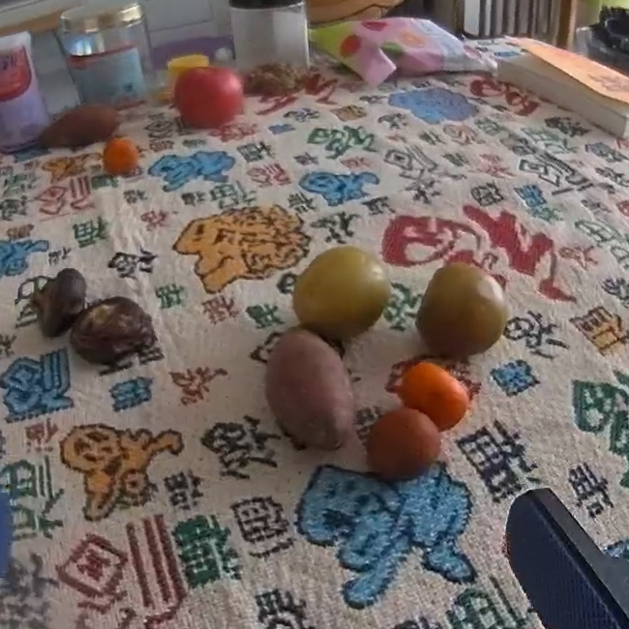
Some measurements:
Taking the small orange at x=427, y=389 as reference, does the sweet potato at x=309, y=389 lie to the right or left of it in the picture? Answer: Left.
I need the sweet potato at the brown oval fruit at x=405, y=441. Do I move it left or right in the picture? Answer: Right.
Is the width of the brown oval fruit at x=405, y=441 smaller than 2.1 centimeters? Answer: No.
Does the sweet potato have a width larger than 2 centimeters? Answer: Yes.
